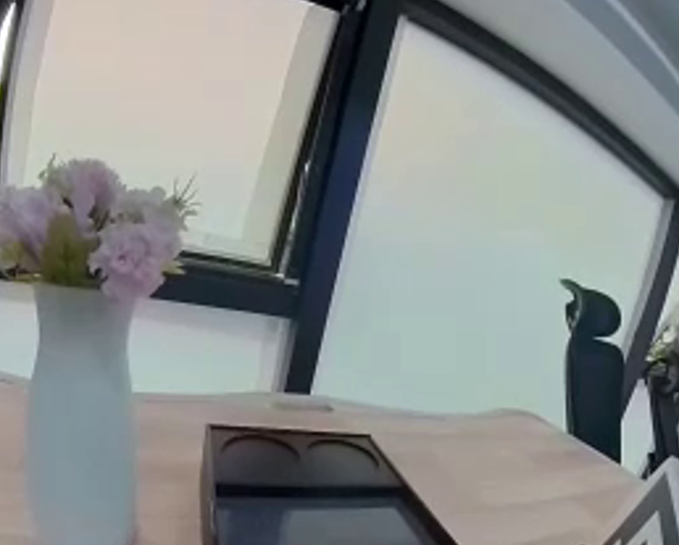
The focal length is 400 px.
From the camera, how far is the black chair near x=593, y=356?
(A) 1.06 m
(B) 0.59 m
A
what is distance of the spot at x=501, y=188 to the camera
(A) 0.24 m
(B) 1.31 m
(C) 0.42 m
(D) 0.74 m
B
nearer the camera? the spot at x=675, y=290 or the spot at x=451, y=364
(A) the spot at x=675, y=290
(B) the spot at x=451, y=364
B
What is the depth value of the spot at x=514, y=211?
(A) 0.41 m
(B) 0.75 m
(C) 1.35 m
C
how far the spot at x=514, y=211 from the black chair near x=593, y=356
(A) 0.56 m
(B) 0.36 m
A
So is the spot at x=398, y=30 further from the camera than 2.6 m, would you say?
(A) No
(B) Yes
A
How far back from the lens is the spot at x=382, y=446?
(A) 0.29 m
(B) 0.60 m
B
Depth reading at the spot at x=393, y=348?
(A) 2.63 m
(B) 1.23 m
B
